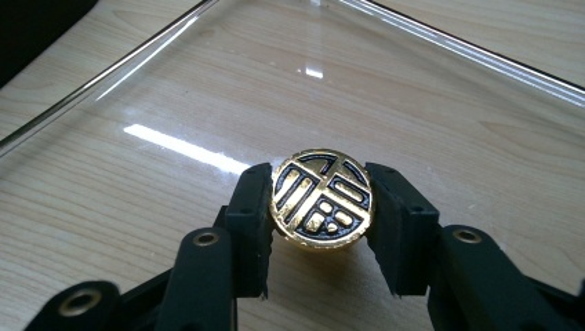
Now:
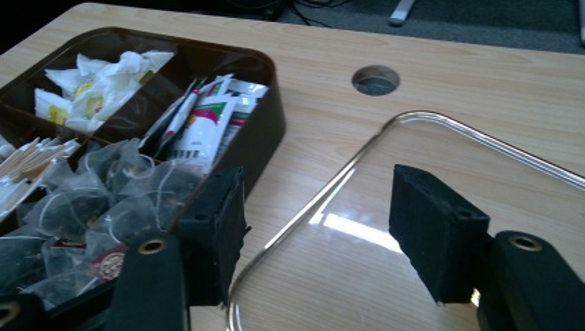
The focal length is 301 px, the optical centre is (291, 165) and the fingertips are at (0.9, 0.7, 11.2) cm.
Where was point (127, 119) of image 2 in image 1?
out of view
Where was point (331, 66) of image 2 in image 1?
out of view
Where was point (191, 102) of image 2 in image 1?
out of view
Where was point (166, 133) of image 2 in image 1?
out of view
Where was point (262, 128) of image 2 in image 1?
out of view
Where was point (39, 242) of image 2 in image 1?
out of view
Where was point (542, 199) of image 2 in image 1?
[438, 102]
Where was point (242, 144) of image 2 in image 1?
out of view
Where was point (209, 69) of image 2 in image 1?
out of view
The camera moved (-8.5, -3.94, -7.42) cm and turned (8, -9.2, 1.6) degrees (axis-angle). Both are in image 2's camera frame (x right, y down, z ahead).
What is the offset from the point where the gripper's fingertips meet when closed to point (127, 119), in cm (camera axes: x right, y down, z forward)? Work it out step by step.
Match in image 1: out of view, so can't triangulate
Depth by eye ≈ 26.9 cm
Right of the camera = (x - centre x) × depth / focal length = (127 - 291) × 26.9 / 301 = -14.7 cm
Down from the camera = (y - centre y) × depth / focal length = (119 - 165) × 26.9 / 301 = -4.1 cm
From the fingertips = (right, down, depth) - fingertips = (-14.7, -4.1, 26.9) - (0.9, 0.7, 11.2) = (-15.6, -4.8, 15.7) cm
Between the fingers? no
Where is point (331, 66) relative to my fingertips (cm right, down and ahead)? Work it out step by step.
Match in image 1: out of view, so can't triangulate
Depth by eye ≈ 33.8 cm
Right of the camera = (x - centre x) × depth / focal length = (331 - 291) × 33.8 / 301 = 4.5 cm
Down from the camera = (y - centre y) × depth / focal length = (66 - 165) × 33.8 / 301 = -11.1 cm
From the fingertips = (right, down, depth) - fingertips = (4.5, -11.1, 33.8) - (0.9, 0.7, 11.2) = (3.6, -11.8, 22.6) cm
Between the fingers? no
